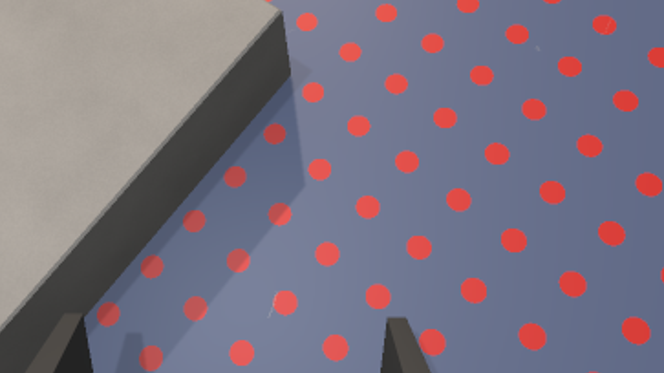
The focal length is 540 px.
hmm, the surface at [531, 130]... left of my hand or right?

To line up with the surface at [531, 130], the gripper must shift right.

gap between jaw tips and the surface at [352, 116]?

The separation between the fingertips and the surface at [352, 116] measures 9.1 cm.

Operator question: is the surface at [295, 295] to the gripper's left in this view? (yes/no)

No

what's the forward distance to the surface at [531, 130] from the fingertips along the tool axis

Along the gripper's pointing direction, the surface at [531, 130] lies ahead of the fingertips by 6.0 cm.

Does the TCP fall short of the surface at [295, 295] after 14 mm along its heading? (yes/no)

Yes

